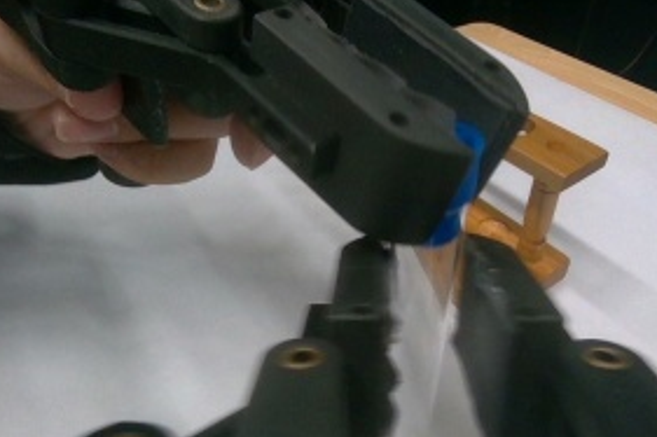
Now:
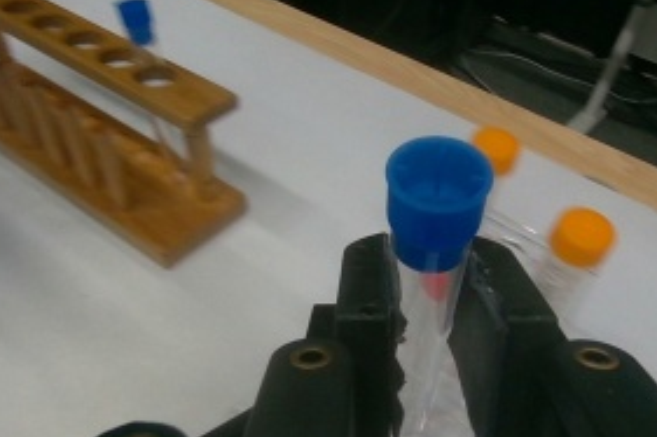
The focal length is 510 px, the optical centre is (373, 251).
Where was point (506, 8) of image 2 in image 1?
out of view
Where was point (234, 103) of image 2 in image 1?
[604, 162]
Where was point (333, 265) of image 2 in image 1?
out of view
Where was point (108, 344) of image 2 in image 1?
[433, 406]
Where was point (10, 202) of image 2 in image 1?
[328, 232]
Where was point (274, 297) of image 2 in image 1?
hidden
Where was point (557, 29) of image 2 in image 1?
out of view
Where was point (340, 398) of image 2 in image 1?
on the gripper
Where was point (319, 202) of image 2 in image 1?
[646, 277]
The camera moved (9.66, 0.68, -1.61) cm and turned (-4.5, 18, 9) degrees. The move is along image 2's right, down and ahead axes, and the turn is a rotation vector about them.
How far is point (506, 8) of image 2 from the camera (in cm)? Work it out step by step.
Match in image 1: out of view, so can't triangulate
Estimated depth ≈ 209.3 cm
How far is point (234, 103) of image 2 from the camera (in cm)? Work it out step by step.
Match in image 1: (604, 162)
Lens distortion: small
Corrected for the turn = (604, 162) rotated by (4.5, -18, -9) degrees = (415, 108)
Parallax in x = 415 - 234 = 181 px
Pixels from centre = 415 - 373 = 42 px
Depth = (focal length * move right - pixels from centre * move ahead) / parallax = (510 * 9.66 - 42 * (-1.61)) / 181 = (4926.6 - (-67.62)) / 181 = 4994.22 / 181 = 27.6 cm
